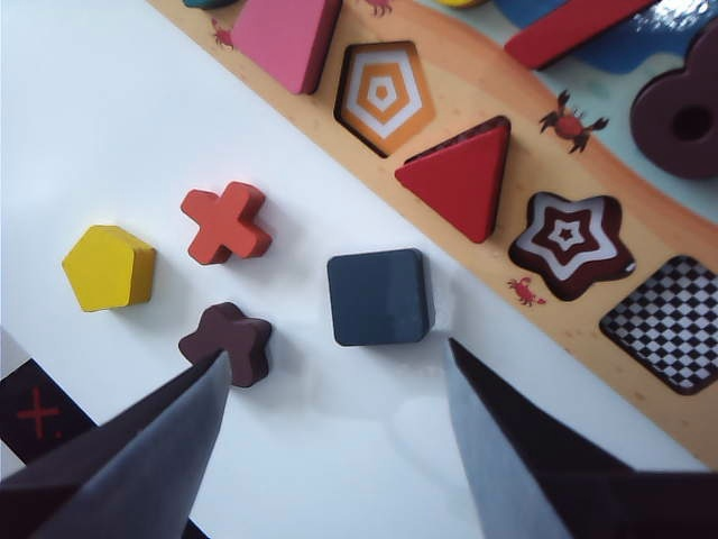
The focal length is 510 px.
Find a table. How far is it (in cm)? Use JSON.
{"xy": [101, 125], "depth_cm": 20.4}
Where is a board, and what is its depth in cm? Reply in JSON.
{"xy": [540, 325], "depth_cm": 17.0}
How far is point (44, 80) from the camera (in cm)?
20.7
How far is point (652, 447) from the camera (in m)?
0.16
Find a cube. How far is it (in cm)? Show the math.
Location: (380, 297)
Endpoints: (331, 304), (430, 293)
Size in the image = √((430 - 331)² + (304 - 293)²) = 100 px
Actual size ≈ 3.5 cm
Depth = focal length · actual size / size in the image = 510 · 3.5 / 100 = 17.9 cm
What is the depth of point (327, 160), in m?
0.18
